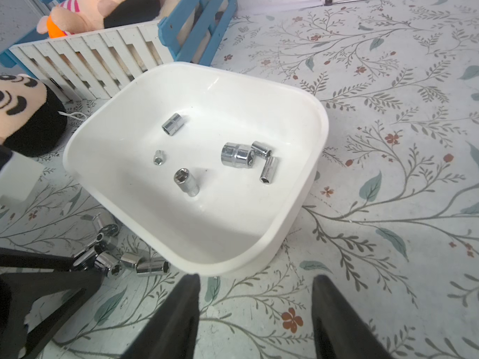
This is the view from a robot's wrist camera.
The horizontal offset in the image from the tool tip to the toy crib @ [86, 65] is 265 mm left.
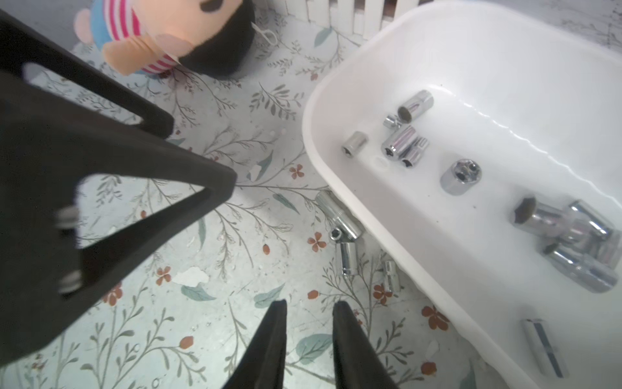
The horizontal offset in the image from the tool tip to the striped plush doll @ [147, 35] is 164 mm left.
